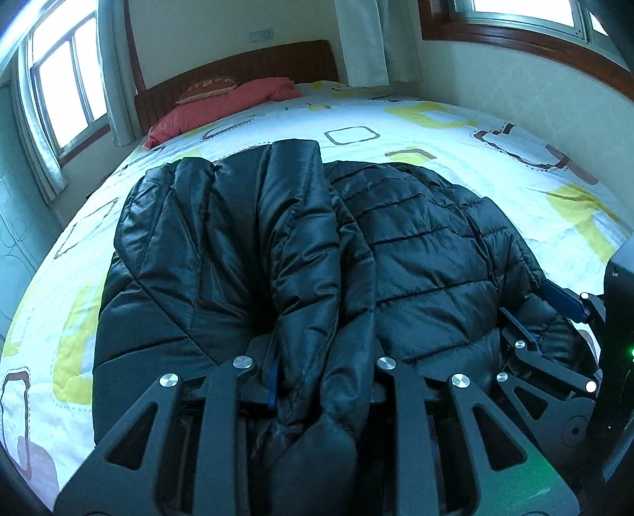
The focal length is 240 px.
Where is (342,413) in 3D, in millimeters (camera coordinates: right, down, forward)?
(7, 48, 63)

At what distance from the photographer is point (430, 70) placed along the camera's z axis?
64.1 centimetres

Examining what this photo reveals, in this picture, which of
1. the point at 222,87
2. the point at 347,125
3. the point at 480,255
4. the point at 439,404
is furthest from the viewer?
the point at 222,87

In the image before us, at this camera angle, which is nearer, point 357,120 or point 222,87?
point 357,120

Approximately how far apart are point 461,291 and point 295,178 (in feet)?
0.394

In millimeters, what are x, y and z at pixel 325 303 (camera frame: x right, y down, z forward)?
(3, 19, 98)

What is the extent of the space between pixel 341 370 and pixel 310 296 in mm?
35

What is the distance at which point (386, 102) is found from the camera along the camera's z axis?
71.0 cm

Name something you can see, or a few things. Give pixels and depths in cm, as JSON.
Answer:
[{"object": "dark wooden headboard", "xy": [258, 64], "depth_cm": 122.6}, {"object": "black quilted puffer jacket", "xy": [246, 246], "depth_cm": 15.6}, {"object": "coral-red pillow", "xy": [222, 107], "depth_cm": 100.2}]

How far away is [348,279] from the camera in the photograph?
4.54 inches

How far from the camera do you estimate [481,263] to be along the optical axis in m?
0.142

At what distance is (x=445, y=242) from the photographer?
143 mm

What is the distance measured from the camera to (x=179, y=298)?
0.502 ft

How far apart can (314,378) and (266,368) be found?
1.7 centimetres

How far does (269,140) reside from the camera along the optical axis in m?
0.521

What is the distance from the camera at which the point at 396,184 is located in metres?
0.183

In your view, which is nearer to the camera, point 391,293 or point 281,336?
point 281,336

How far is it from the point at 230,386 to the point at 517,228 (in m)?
0.305
